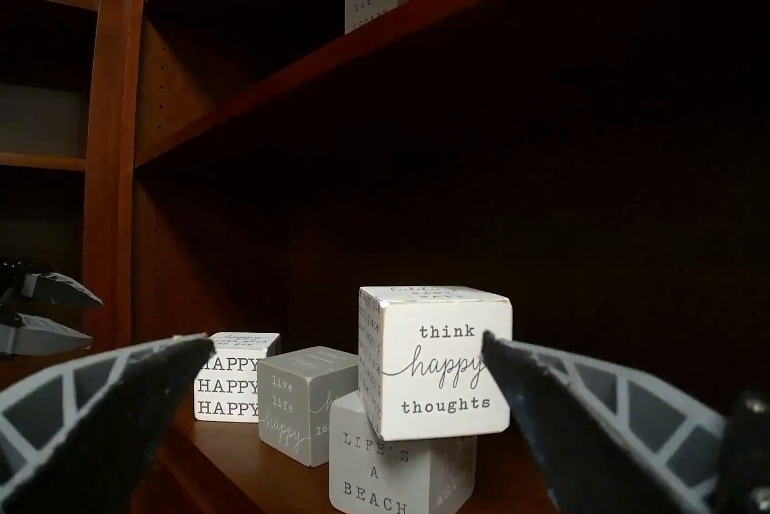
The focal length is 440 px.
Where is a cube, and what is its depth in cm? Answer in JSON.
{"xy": [407, 486], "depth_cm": 25.3}
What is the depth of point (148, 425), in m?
0.09
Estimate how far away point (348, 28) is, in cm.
47.0
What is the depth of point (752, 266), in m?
0.29
